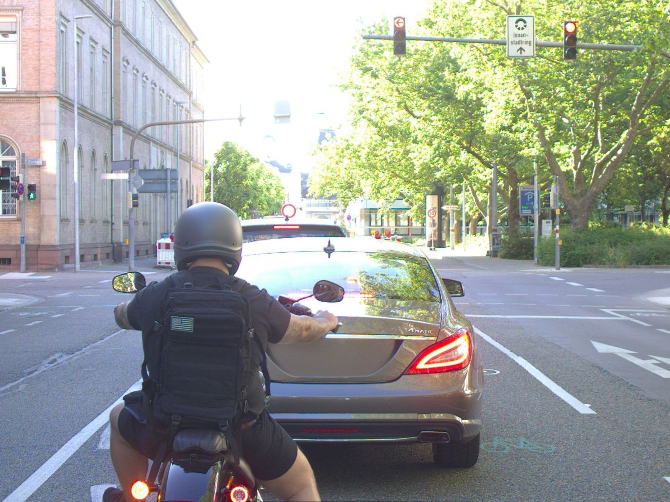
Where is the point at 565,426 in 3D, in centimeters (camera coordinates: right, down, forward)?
(177, 135, 1106)

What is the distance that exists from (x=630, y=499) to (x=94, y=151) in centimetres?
4707

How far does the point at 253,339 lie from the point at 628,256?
163ft

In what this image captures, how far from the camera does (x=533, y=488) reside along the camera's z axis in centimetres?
846

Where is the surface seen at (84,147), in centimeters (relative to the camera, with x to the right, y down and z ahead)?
(-896, -369, 5125)

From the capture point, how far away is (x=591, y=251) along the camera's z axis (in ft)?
179

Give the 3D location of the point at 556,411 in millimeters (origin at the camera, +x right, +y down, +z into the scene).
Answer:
(1846, 1331, 11941)

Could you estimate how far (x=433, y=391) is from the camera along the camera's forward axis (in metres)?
7.93

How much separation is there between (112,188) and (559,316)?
35086mm

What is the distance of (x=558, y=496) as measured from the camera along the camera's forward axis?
822 centimetres

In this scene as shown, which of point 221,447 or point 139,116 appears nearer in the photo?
point 221,447

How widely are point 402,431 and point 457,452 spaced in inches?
26.0

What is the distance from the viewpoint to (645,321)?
24102 millimetres

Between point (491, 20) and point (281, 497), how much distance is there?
49158 mm

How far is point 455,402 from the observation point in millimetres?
7956

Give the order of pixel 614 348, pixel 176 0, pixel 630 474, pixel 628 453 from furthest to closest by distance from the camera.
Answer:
1. pixel 176 0
2. pixel 614 348
3. pixel 628 453
4. pixel 630 474

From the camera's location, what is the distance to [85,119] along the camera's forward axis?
51403mm

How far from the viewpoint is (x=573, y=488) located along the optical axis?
8.46 metres

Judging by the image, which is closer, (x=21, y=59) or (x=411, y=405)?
(x=411, y=405)

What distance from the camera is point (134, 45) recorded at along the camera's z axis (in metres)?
60.8

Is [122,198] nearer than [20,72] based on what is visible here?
No

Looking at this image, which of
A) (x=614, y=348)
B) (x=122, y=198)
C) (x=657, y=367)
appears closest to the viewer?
(x=657, y=367)

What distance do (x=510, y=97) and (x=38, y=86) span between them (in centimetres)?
1924
